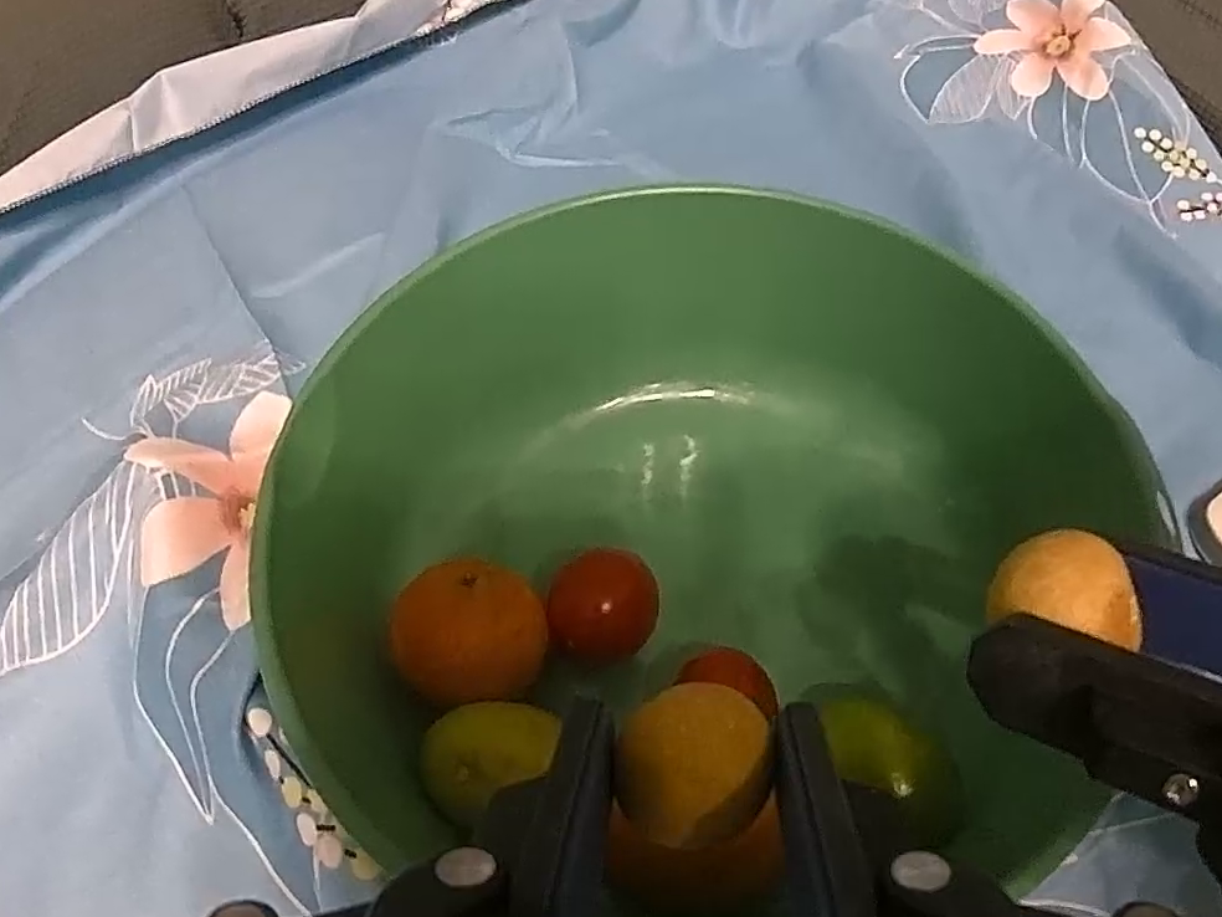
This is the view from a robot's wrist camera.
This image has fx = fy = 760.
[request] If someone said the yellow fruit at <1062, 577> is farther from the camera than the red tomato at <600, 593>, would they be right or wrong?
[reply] wrong
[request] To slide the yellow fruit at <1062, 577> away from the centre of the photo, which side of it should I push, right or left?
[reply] left
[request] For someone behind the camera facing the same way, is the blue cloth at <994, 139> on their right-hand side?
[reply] yes
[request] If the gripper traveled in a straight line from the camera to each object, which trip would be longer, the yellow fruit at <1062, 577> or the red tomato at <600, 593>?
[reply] the red tomato
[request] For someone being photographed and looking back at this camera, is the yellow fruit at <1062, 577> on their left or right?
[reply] left
